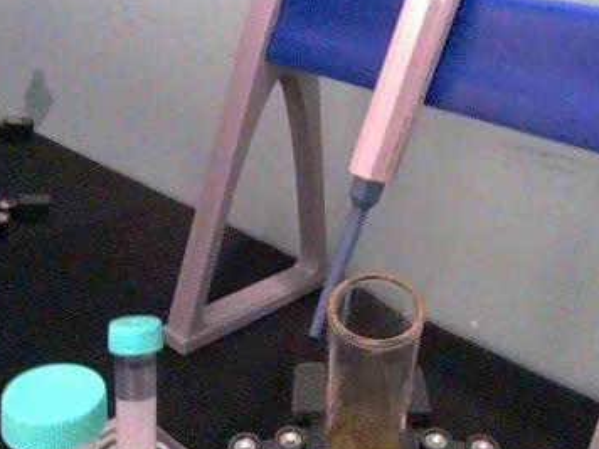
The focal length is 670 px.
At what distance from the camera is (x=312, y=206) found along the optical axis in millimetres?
541

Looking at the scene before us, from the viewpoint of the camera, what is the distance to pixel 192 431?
0.407 m

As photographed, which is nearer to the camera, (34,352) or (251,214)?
(34,352)

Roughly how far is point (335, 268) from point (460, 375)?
16.7 centimetres

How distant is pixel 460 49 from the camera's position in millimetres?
343

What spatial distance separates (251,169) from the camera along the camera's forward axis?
636 mm

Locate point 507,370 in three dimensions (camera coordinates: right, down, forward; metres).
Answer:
(0.152, 0.107, 0.487)

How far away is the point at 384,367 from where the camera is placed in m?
0.120

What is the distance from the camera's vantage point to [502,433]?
1.401 ft

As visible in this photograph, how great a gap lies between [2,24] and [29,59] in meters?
0.070

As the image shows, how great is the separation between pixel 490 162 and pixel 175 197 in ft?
1.204

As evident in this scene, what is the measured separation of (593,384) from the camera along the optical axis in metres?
0.469

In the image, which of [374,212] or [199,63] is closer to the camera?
[374,212]

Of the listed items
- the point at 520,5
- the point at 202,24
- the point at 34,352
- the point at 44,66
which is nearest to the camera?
the point at 520,5

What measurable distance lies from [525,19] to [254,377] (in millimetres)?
285

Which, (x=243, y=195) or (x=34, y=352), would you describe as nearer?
(x=34, y=352)

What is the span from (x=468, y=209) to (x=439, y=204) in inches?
0.95

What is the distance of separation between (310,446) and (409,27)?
24.2 centimetres

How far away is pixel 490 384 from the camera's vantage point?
0.472 m

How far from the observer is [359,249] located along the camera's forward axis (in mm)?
572

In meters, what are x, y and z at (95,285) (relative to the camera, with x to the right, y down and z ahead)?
(-0.165, 0.048, 0.546)

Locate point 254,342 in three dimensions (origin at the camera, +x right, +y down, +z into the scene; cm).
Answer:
(-3.2, 8.5, 49.4)

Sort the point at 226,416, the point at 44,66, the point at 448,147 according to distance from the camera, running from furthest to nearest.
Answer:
1. the point at 44,66
2. the point at 448,147
3. the point at 226,416
